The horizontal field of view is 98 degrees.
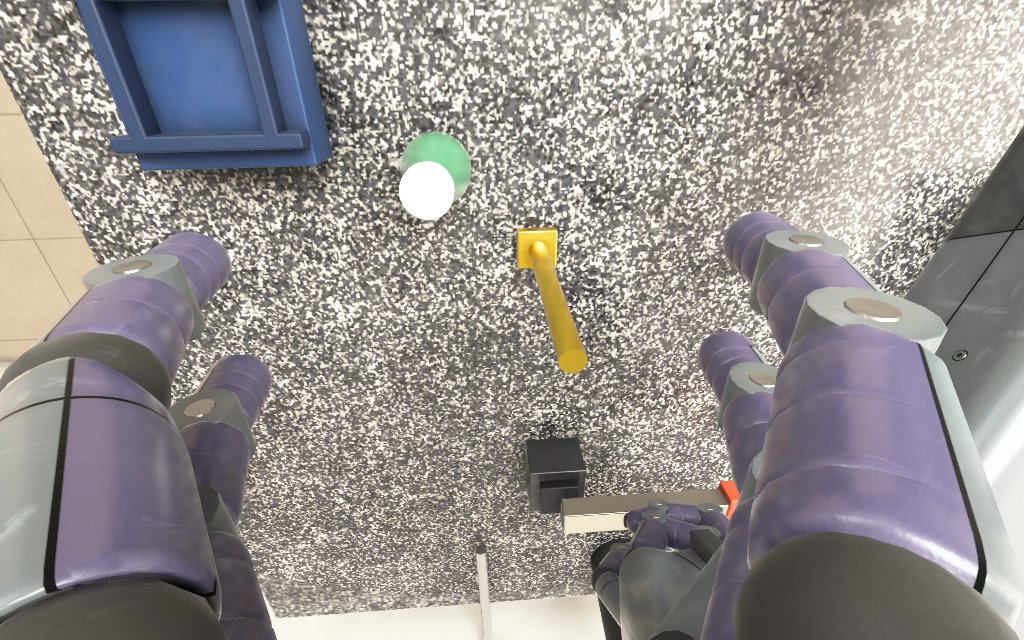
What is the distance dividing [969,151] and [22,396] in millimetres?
577

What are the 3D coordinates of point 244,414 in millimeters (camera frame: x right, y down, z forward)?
(-82, 29, 138)

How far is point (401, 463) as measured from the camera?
515 mm

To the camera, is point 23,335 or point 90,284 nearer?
point 90,284

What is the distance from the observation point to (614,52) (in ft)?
1.08

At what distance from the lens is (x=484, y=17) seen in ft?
1.03

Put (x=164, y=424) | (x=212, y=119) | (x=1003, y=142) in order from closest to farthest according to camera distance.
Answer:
(x=164, y=424)
(x=212, y=119)
(x=1003, y=142)

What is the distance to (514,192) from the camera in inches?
14.69

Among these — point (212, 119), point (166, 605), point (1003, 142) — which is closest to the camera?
point (166, 605)

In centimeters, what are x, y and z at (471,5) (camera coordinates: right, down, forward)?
(-2.8, -21.7, 30.9)

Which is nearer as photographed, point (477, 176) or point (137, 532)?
point (137, 532)

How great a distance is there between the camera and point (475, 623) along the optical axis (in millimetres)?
740

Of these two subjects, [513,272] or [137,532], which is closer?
[137,532]

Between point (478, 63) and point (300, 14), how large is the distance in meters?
0.12

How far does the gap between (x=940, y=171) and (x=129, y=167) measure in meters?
0.67

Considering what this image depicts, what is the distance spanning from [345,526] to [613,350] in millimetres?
400

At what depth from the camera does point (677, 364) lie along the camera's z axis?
471mm

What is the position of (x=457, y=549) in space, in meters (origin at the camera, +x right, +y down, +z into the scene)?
(-0.073, 0.306, 0.598)

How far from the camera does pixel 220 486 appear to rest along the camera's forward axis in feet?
0.36

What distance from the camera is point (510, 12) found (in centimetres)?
31.2

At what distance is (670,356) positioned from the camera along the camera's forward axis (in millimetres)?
465

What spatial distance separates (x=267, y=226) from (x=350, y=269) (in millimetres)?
73

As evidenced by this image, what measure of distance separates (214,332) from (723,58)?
0.49 metres
